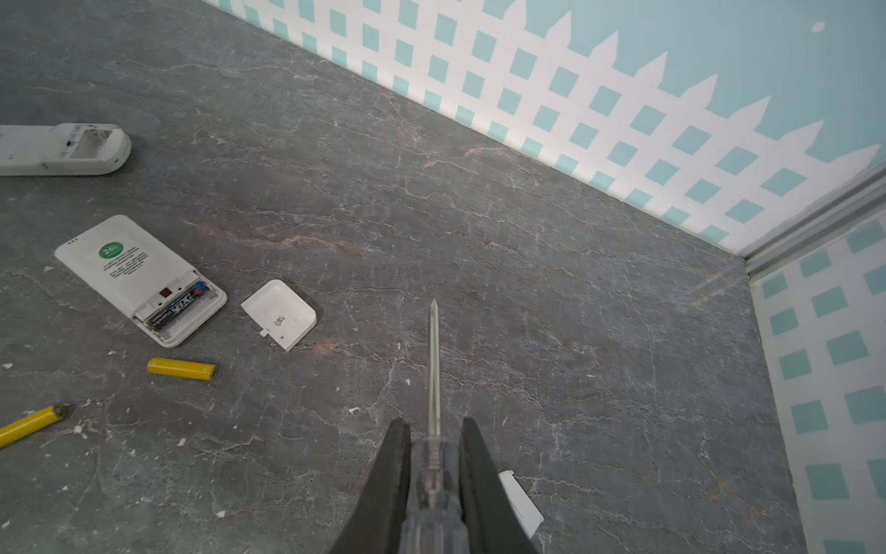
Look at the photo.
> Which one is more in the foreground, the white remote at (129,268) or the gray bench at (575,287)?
the white remote
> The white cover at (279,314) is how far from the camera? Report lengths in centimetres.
26.9 cm
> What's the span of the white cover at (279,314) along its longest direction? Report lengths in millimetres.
57 mm
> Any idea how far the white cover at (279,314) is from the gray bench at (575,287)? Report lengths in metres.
0.304 m
